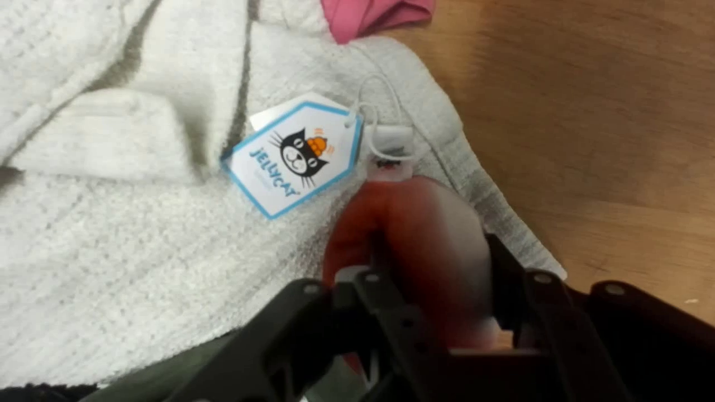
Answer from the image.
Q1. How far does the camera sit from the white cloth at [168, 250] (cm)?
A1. 15.6 cm

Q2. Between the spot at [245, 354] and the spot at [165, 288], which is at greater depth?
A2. The spot at [165, 288]

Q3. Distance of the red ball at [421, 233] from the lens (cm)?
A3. 14.2 cm

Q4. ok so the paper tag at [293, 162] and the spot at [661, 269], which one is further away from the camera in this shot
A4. The spot at [661, 269]

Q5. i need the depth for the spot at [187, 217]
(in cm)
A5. 15.6 cm

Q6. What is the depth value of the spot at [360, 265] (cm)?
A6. 14.9 cm

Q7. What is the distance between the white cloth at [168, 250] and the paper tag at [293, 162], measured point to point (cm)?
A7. 5.8 cm

